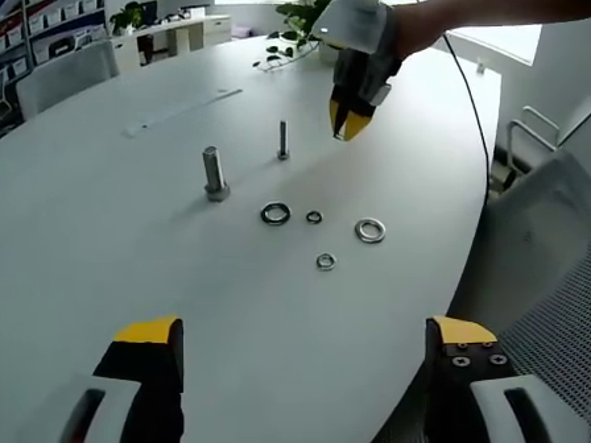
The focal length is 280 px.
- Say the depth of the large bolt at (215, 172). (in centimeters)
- about 31.3 centimetres
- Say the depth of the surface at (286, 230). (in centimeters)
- about 30.7 centimetres
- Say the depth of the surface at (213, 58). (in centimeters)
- about 86.0 centimetres
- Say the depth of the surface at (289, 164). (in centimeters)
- about 39.5 centimetres
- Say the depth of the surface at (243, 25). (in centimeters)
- about 270.4 centimetres
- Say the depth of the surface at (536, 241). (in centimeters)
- about 22.5 centimetres
